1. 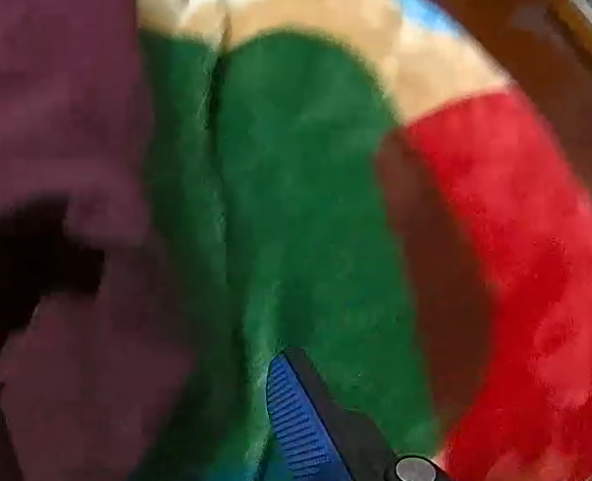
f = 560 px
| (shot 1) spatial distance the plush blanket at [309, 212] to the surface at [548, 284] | 8.5 cm |
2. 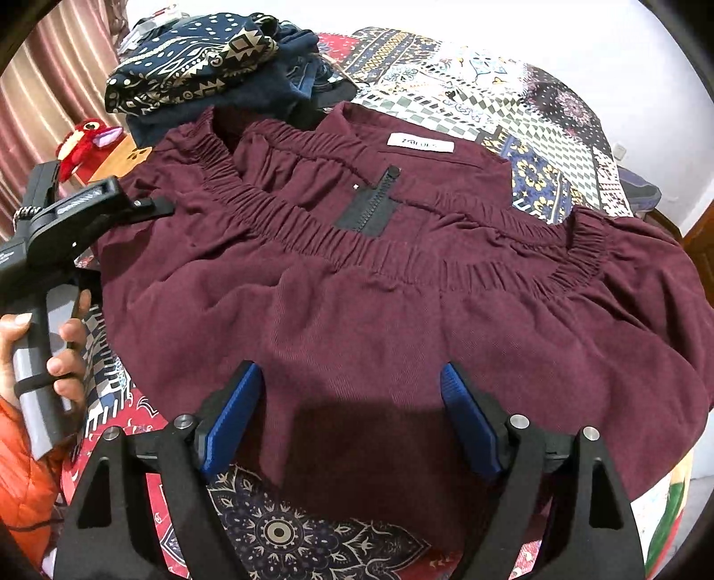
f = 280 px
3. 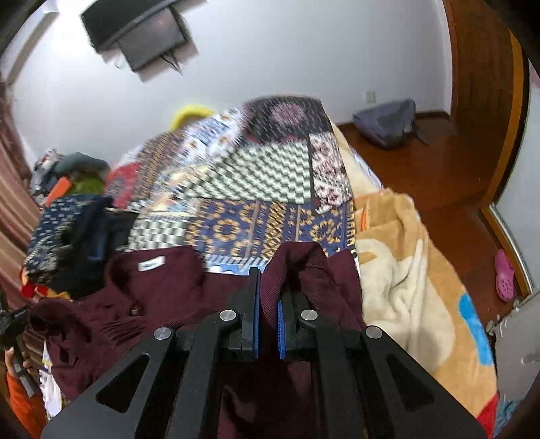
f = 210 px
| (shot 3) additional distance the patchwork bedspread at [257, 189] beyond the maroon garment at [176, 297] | 14.2 cm |
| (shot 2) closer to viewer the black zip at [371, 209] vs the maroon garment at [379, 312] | The maroon garment |
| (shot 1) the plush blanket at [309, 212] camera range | 16.6 cm |
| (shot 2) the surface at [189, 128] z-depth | 19.5 cm |
